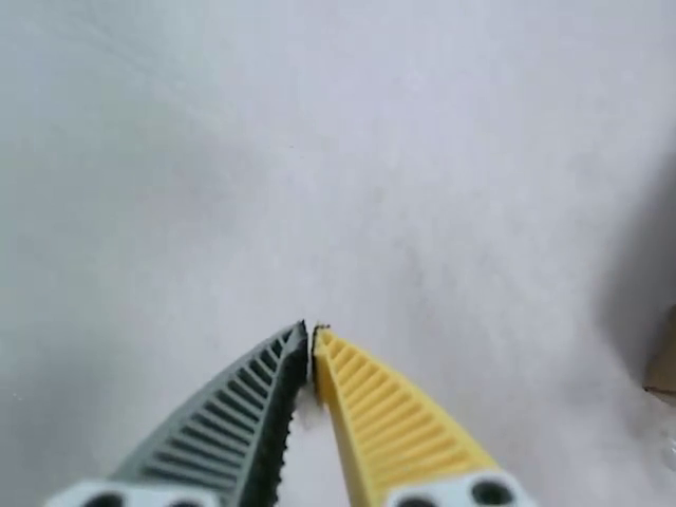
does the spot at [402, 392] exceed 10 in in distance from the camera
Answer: no
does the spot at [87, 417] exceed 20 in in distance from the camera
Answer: no
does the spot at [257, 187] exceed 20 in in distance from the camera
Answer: no
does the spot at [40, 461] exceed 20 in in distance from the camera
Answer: no
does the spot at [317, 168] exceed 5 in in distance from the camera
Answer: yes
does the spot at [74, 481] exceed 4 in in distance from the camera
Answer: yes
